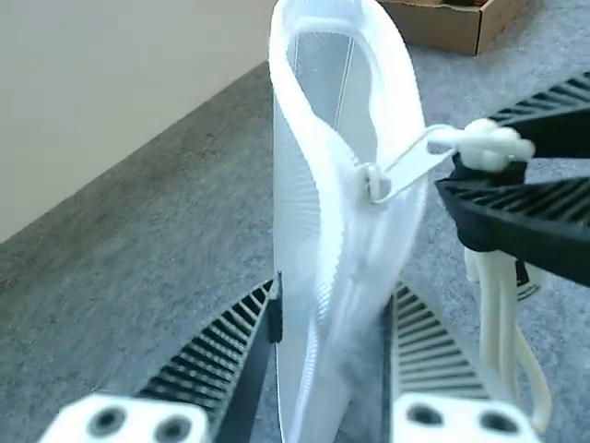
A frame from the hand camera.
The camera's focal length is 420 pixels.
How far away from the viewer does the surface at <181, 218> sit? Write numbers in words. four hundred twenty-three millimetres
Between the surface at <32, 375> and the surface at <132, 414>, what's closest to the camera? the surface at <132, 414>
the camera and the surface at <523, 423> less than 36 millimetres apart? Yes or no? no
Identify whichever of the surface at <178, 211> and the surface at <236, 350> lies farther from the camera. the surface at <178, 211>
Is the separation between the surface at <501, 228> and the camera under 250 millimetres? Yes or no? yes
